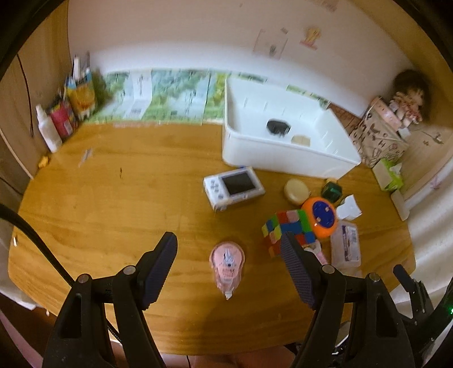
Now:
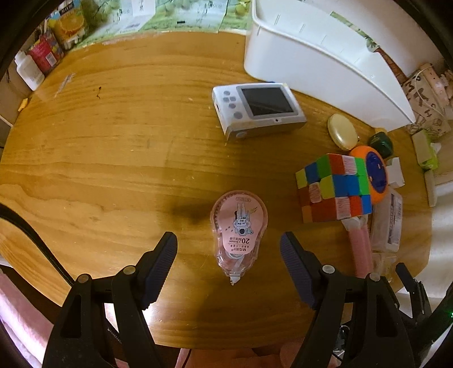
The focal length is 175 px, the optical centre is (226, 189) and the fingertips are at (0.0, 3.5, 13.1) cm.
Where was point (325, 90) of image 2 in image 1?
[280, 165]
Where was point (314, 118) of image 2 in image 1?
[274, 186]
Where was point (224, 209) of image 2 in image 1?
[217, 253]
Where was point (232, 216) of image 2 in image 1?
[222, 256]
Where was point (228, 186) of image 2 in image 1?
[218, 240]
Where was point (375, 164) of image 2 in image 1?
[322, 208]
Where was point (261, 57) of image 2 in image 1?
[233, 153]
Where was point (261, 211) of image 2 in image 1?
[240, 252]
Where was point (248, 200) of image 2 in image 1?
[231, 247]
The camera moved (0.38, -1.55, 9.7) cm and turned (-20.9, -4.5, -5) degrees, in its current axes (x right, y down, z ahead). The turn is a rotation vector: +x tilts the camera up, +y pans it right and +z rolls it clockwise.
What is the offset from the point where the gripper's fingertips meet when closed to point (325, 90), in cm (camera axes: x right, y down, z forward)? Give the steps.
In image 1: (280, 165)
Lens distortion: too large to triangulate
Depth: about 17.2 cm
Right of the camera: about 12.8 cm
Down from the camera: about -12.8 cm
Offset = (right, down, depth) - fingertips = (12.8, -12.8, 17.2) - (0.0, 3.5, 13.1) = (12.8, -16.3, 4.1) cm
Would the fingertips close on that exact spot? no
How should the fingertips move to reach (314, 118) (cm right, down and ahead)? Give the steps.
In image 1: (274, 186)
Lens distortion: too large to triangulate
Depth: about 19.0 cm
Right of the camera: about 11.3 cm
Down from the camera: about -9.1 cm
Offset = (right, down, depth) - fingertips = (11.3, -9.1, 19.0) - (0.0, 3.5, 13.1) = (11.3, -12.6, 5.9) cm
Would the fingertips close on that exact spot? no
